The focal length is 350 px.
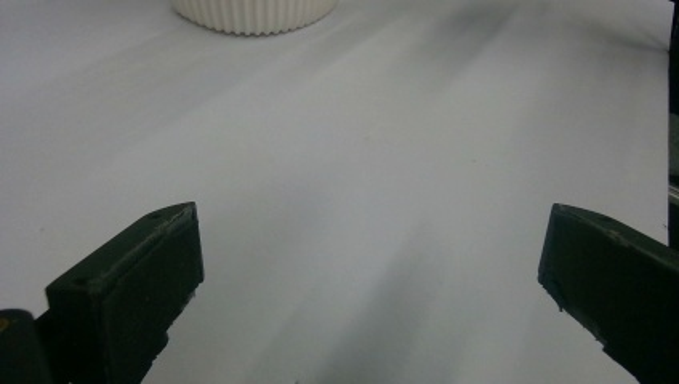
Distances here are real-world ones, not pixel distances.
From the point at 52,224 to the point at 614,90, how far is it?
15.26 inches

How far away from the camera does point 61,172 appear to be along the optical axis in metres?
0.169

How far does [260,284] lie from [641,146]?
0.273m

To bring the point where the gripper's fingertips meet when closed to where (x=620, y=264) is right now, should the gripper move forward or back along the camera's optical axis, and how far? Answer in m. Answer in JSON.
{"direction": "back", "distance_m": 0.039}

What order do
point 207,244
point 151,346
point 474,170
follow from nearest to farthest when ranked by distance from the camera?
point 151,346 < point 207,244 < point 474,170

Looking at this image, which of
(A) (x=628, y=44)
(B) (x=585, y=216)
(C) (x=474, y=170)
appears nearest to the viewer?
(B) (x=585, y=216)

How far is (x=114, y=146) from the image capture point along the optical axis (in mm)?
183

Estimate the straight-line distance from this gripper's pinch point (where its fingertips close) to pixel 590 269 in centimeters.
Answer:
6.0

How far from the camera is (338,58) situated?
25.8 centimetres

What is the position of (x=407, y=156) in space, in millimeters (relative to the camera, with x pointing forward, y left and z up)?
(206, -40, 22)

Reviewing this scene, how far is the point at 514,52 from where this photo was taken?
11.82 inches

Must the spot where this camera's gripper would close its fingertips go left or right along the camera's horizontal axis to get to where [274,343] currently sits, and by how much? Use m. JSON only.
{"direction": "left", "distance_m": 0.035}

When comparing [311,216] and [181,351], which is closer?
[181,351]

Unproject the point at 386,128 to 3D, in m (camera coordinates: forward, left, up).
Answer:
(0.218, -0.029, 0.040)

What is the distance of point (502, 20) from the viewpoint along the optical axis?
1.097ft

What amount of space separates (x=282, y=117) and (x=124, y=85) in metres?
0.099

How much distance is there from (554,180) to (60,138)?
281mm

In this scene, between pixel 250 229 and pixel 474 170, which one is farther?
pixel 474 170

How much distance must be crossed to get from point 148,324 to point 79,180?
0.145 meters

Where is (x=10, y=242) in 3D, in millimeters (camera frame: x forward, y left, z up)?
(146, 139, -21)

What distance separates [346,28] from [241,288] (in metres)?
0.230

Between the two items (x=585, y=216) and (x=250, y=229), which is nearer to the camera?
(x=585, y=216)

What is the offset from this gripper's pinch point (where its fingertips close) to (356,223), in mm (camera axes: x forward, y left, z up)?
(60, 1, -8)

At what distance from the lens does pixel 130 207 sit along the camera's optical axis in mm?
163

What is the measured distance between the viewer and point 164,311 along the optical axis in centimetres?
6.6

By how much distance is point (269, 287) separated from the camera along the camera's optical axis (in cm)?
14.8

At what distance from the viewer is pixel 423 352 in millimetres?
140
